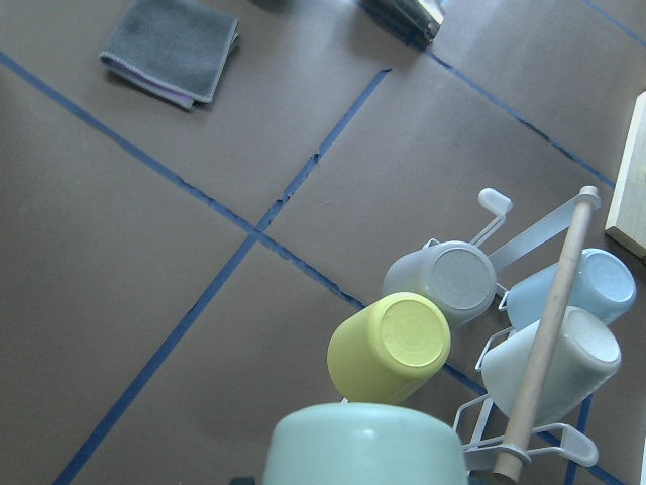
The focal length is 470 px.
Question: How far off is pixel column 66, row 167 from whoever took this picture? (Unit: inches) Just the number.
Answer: 17.5

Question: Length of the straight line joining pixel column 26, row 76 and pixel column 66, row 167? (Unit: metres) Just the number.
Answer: 0.115

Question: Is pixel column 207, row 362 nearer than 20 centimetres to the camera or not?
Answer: no

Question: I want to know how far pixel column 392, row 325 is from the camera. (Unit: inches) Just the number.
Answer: 11.9

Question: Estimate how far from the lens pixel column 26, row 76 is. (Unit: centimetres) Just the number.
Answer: 47.2

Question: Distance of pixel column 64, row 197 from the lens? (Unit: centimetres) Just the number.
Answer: 43.2

